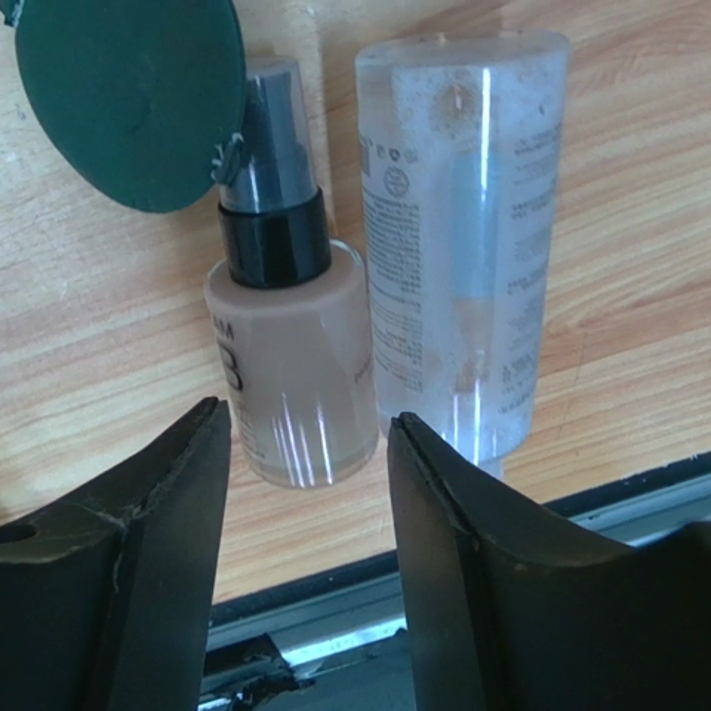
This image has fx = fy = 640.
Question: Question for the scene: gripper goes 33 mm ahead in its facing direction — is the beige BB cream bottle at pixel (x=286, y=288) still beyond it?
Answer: nope

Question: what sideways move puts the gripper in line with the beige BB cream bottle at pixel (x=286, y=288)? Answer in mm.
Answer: left 5 mm

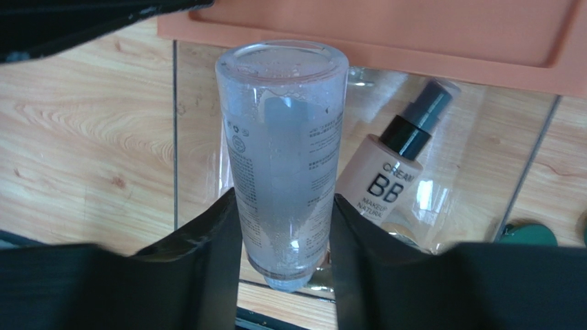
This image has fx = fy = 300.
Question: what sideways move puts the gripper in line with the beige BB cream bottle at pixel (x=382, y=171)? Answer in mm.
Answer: right 49 mm

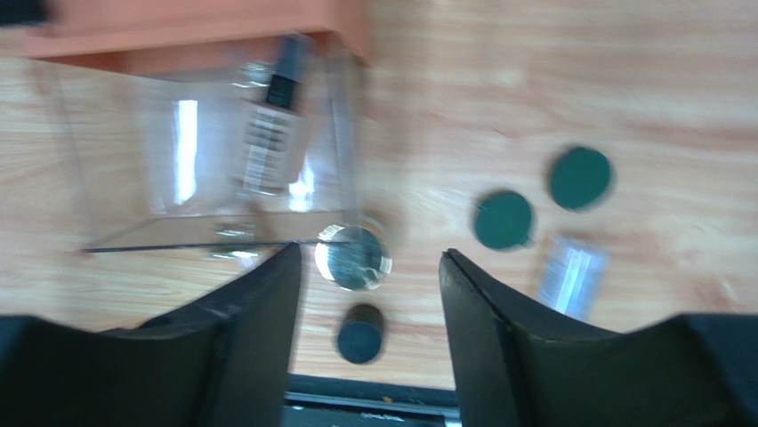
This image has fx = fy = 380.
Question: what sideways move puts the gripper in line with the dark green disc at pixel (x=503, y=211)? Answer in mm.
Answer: right 111 mm

